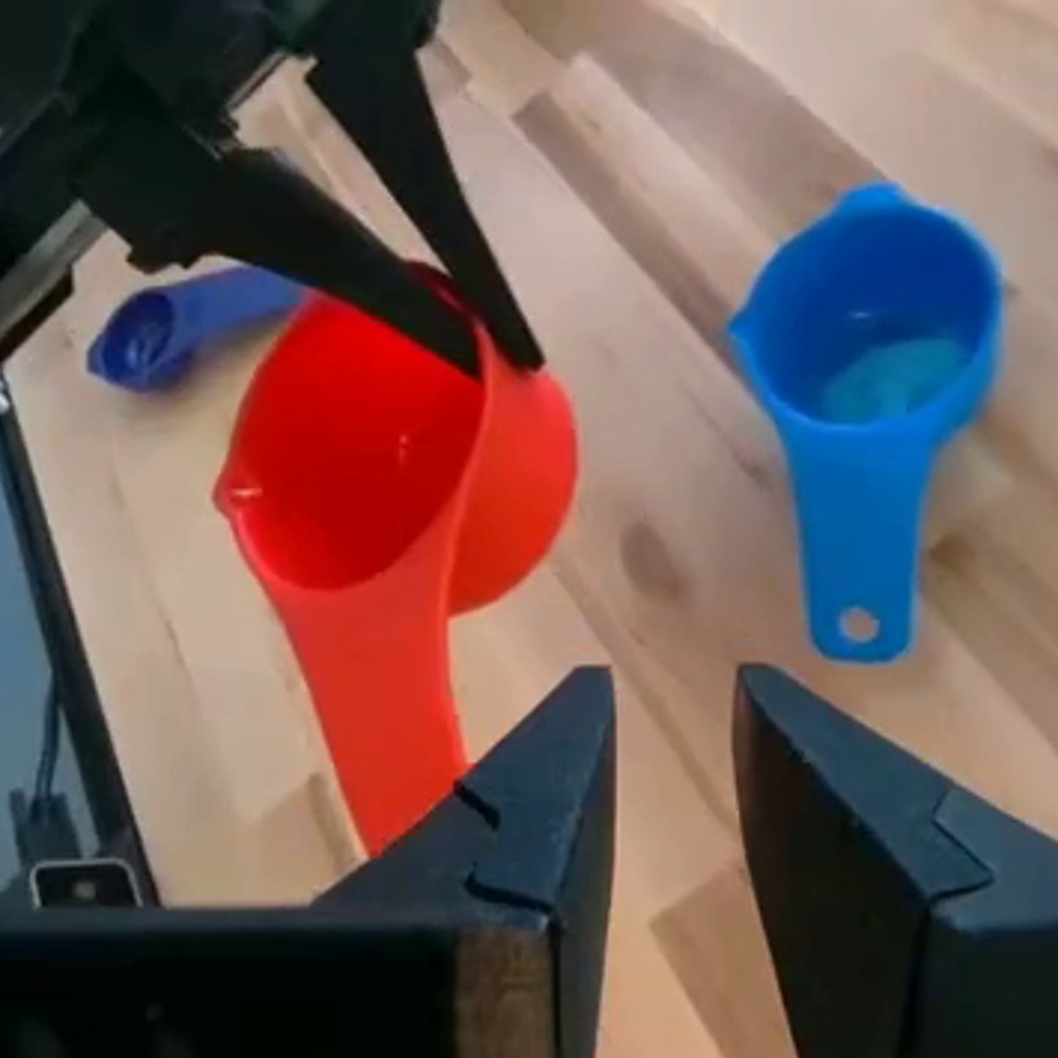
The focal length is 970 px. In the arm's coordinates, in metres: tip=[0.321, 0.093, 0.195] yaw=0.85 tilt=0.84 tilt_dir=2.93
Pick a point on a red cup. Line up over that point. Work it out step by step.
Red cup: at (403, 463)
Spot straight below the gripper: (963, 822)
Offset right in the picture ~ -0.109 m
Offset up in the picture ~ 0.085 m
Picture right, in the arm's axes = (cos(yaw), sin(yaw)) = (cos(0.85), sin(0.85)) = (0.660, 0.751)
Picture up, in the arm's axes = (-sin(yaw), cos(yaw)) = (-0.751, 0.660)
Move = offset right * picture right + offset up * picture up = -0.109 * (0.660, 0.751) + 0.085 * (-0.751, 0.660) = (-0.136, -0.026) m
Goal = tip + move = (0.321, 0.093) + (-0.136, -0.026) = (0.185, 0.067) m
Length of the move = sqrt((-0.136)**2 + (-0.026)**2) = 0.138 m
Lined up before moving (within 0.02 m)? 0.138 >= 0.02, so no
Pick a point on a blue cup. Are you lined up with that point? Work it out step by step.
Blue cup: at (865, 326)
Spot straight below the gripper: (963, 822)
Offset right in the picture ~ -0.011 m
Offset up in the picture ~ 0.166 m
Picture right, in the arm's axes = (cos(yaw), sin(yaw)) = (cos(0.85), sin(0.85)) = (0.660, 0.751)
Picture up, in the arm's axes = (-sin(yaw), cos(yaw)) = (-0.751, 0.660)
Move = offset right * picture right + offset up * picture up = -0.011 * (0.660, 0.751) + 0.166 * (-0.751, 0.660) = (-0.132, 0.101) m
Goal = tip + move = (0.321, 0.093) + (-0.132, 0.101) = (0.189, 0.194) m
Length of the move = sqrt((-0.132)**2 + 0.101**2) = 0.166 m
Lined up (within 0.02 m)? 0.166 >= 0.02, so no
